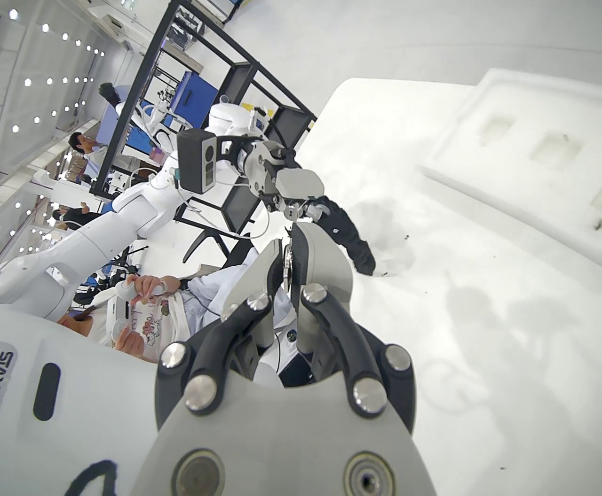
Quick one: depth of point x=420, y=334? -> I'd estimate 36.7 cm.
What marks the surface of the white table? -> Small dark specks and soft shadows
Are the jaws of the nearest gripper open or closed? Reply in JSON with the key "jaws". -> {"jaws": "closed"}
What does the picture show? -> A robot gripper reaches over a white table with a white foam-like tray, with another robot arm and several people in a bright workspace behind.
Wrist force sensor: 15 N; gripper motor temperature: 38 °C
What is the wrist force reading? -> 15 N
